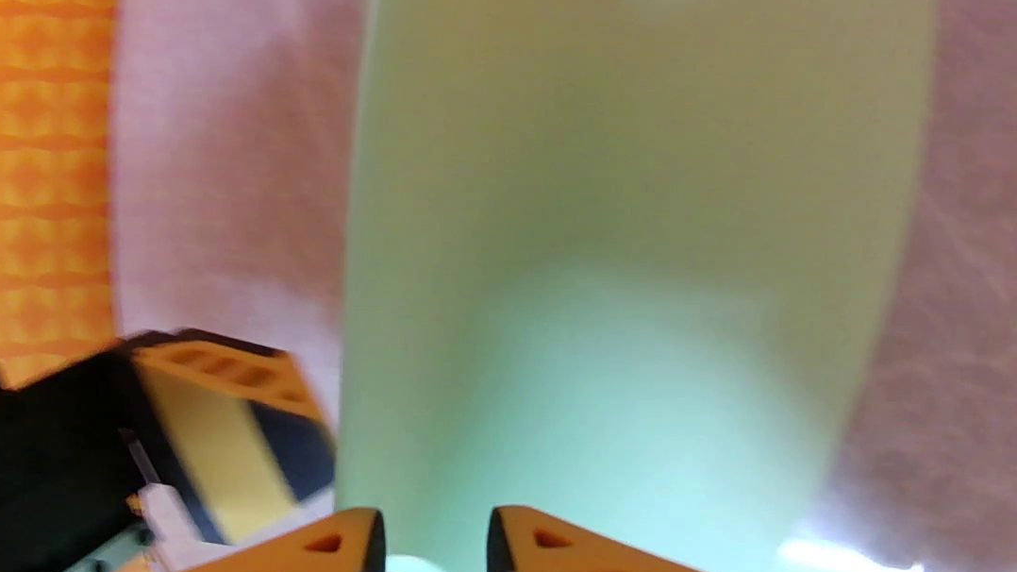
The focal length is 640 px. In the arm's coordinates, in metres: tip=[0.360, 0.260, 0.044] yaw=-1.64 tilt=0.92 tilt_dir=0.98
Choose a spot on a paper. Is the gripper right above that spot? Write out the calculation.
Paper: pixel (633, 191)
Spot straight below the gripper: (625, 415)
Offset right in the image ≈ -0.002 m
Offset up in the image ≈ 0.047 m
Image right, in the arm's axes = (cos(yaw), sin(yaw)) = (cos(-1.64), sin(-1.64)) = (-0.069, -0.998)
Image up, in the arm's axes = (-sin(yaw), cos(yaw)) = (0.998, -0.069)
Move = offset right × image right + offset up × image up = -0.002 × (-0.069, -0.998) + 0.047 × (0.998, -0.069) = (0.047, -0.001) m
Target = tip + move = (0.360, 0.260) + (0.047, -0.001) = (0.407, 0.259) m
Distance to move = √(0.047² + (-0.001)²) = 0.047 m
Lined up (within 0.02 m)? 0.047 ≥ 0.02, so no
